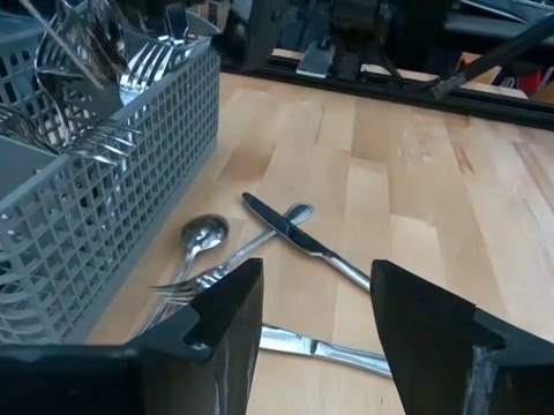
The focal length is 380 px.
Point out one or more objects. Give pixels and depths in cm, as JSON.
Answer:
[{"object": "knife", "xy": [296, 239], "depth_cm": 33.8}, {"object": "spoon", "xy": [202, 236], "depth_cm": 32.6}]

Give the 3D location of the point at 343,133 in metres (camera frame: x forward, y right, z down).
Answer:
(0.520, 0.091, -0.103)

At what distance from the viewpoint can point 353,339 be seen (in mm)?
273

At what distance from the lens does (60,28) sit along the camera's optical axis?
0.25 metres

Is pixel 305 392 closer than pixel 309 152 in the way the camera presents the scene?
Yes

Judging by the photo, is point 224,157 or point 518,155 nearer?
point 224,157

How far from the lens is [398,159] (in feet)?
1.57

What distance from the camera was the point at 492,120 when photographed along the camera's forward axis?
0.61 metres

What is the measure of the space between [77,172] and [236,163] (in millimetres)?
245

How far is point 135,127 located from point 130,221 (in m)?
0.07

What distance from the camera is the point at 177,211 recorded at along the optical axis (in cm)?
36.1

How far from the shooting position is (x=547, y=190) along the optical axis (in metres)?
0.46

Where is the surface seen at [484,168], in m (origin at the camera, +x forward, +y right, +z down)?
(0.486, 0.268, -0.050)

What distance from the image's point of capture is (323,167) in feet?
1.47

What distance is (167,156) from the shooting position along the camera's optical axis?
31.6 centimetres

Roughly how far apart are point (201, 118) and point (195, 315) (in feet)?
1.09

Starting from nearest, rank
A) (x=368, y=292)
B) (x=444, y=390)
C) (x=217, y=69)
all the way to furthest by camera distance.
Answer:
(x=444, y=390) → (x=368, y=292) → (x=217, y=69)
